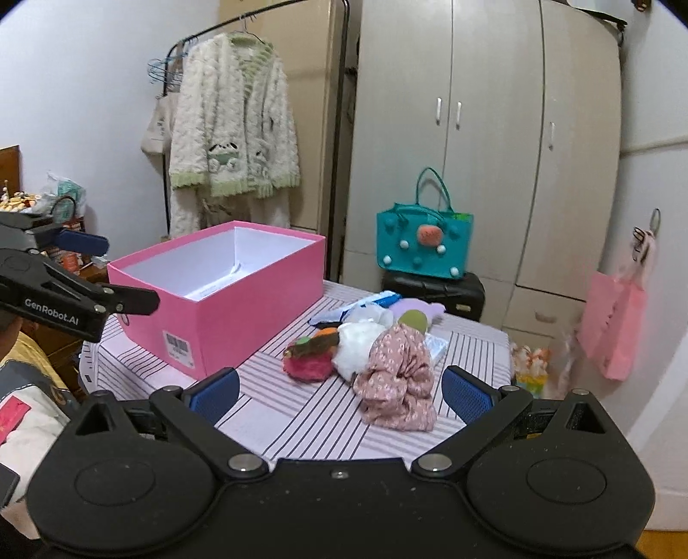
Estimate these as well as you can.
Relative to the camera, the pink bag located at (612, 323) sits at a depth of 66.2 cm.
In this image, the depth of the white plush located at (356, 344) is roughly 32.6 cm.
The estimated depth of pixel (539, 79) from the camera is 75.8 cm.
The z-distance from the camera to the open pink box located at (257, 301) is 37.1 cm.
